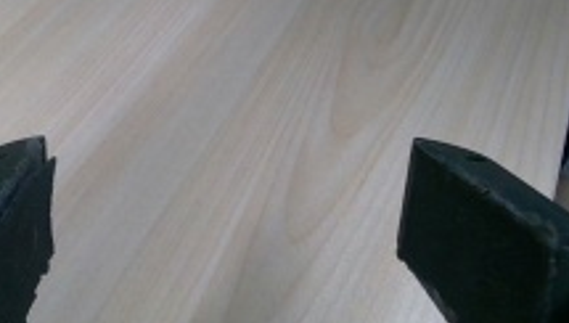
less depth (the surface at <316, 1> vs the surface at <300, 313>) - the surface at <300, 313>
more distant of the surface at <522, 9> / the surface at <467, 236> - the surface at <522, 9>
camera depth of the surface at <189, 215> - 17.4 centimeters
distance camera to the surface at <459, 83> - 22.4 centimeters
the surface at <448, 223> camera distance - 9.6 centimeters
real distance the surface at <459, 83> to the surface at <300, 313> - 10.9 centimeters
